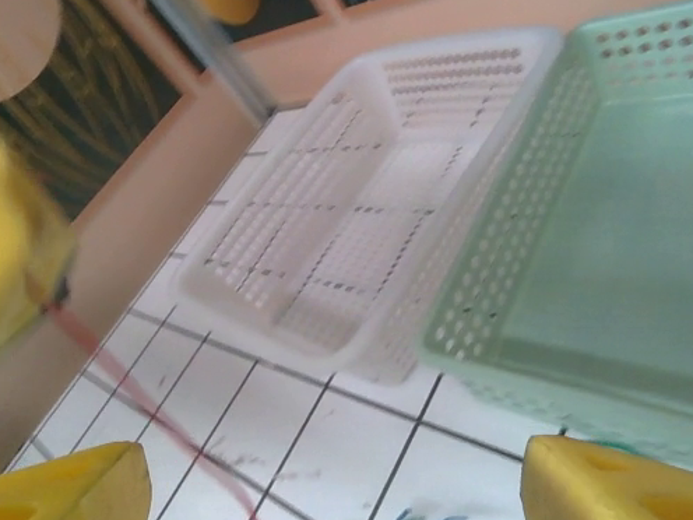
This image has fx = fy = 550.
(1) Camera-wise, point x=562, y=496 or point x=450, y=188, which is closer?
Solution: point x=562, y=496
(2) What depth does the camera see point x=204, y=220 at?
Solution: approximately 807 mm
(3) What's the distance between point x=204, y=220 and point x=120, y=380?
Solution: approximately 263 mm
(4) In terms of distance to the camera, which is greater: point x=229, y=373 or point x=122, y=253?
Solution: point x=122, y=253
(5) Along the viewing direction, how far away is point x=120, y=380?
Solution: approximately 657 mm
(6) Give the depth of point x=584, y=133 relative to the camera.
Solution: approximately 495 mm
